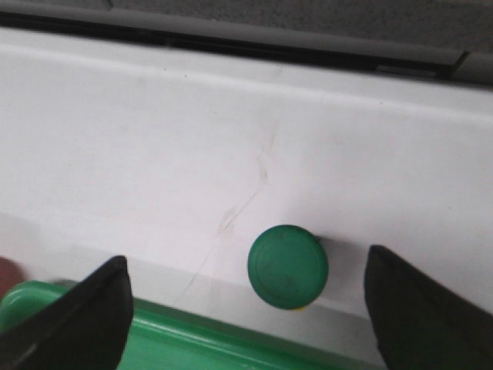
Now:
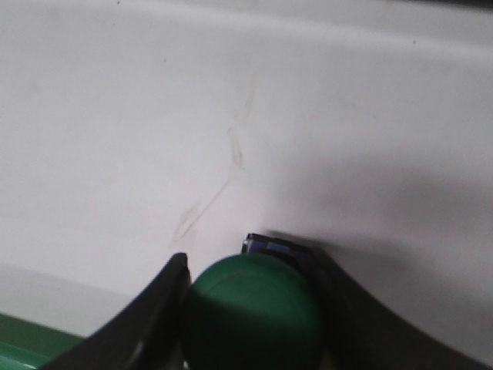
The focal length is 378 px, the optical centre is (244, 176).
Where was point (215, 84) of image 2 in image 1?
[249, 127]
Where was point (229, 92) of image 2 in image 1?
[258, 132]
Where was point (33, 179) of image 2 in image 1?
[122, 189]
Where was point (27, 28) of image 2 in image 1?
[122, 89]
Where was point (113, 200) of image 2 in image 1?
[177, 204]
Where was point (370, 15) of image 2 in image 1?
[352, 85]
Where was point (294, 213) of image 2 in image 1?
[302, 213]
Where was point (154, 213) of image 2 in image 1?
[205, 213]
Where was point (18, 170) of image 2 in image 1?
[112, 183]
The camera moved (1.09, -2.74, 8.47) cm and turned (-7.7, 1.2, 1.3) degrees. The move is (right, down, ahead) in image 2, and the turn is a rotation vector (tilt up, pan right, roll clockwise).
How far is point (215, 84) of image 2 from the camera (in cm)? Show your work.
Match in image 1: (249, 127)
Lens distortion: small
Without the rotation = (249, 127) rotated by (7.7, -1.2, -1.3) degrees = (239, 74)
Parallax in x = 239 - 215 = 24 px
Pixels from centre = 239 - 244 = -5 px
Depth = (focal length · move right - pixels from centre · move ahead) / parallax = (378 · 1.09 - (-5) · 8.47) / 24 = (412.02 - (-42.35)) / 24 = 454.37 / 24 = 18.9 cm
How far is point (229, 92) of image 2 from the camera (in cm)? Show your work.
Match in image 1: (258, 132)
Lens distortion: small
Without the rotation = (258, 132) rotated by (7.7, -1.2, -1.3) degrees = (249, 79)
Parallax in x = 249 - 229 = 20 px
Pixels from centre = 249 - 244 = 5 px
Depth = (focal length · move right - pixels from centre · move ahead) / parallax = (378 · 1.09 - 5 · 8.47) / 20 = (412.02 - 42.35) / 20 = 369.67 / 20 = 18.5 cm
